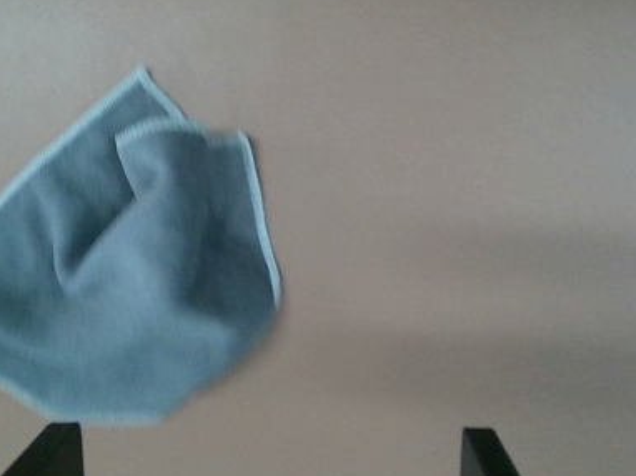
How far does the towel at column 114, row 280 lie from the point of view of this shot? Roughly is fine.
The distance between the lens and the towel at column 114, row 280 is 15 inches.
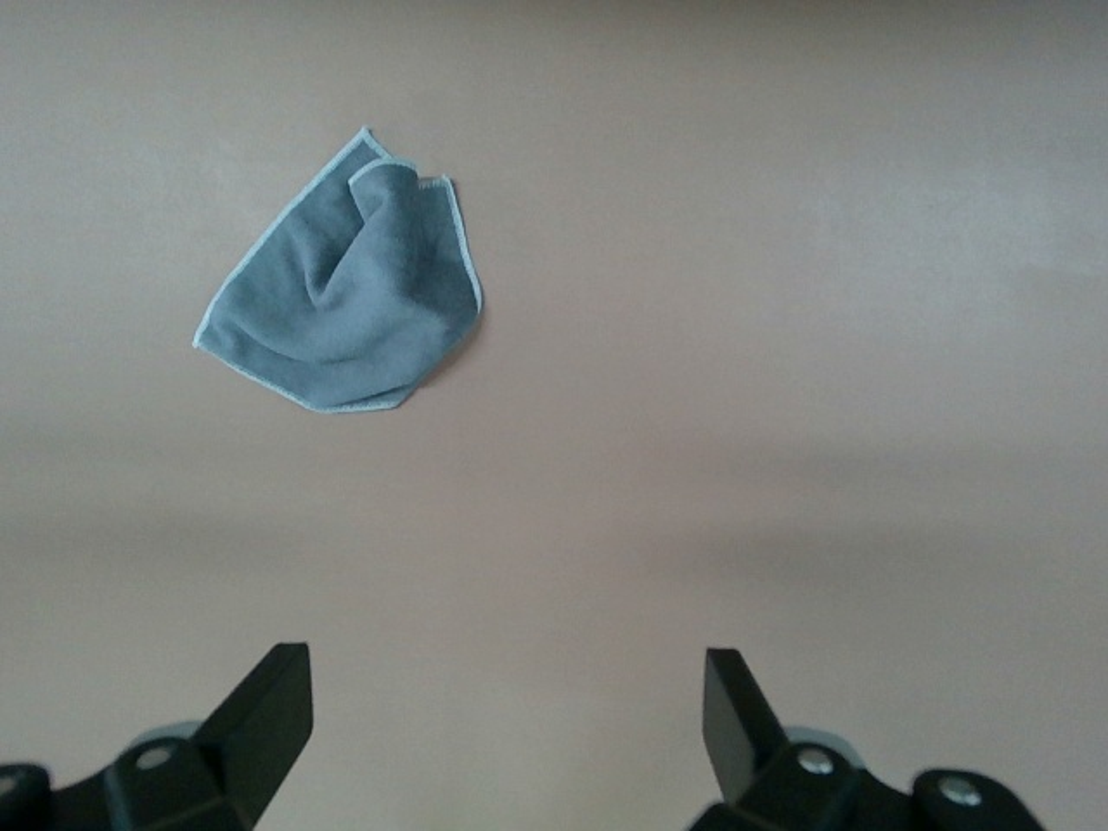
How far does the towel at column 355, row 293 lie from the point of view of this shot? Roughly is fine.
The distance between the lens and the towel at column 355, row 293 is 21 inches.
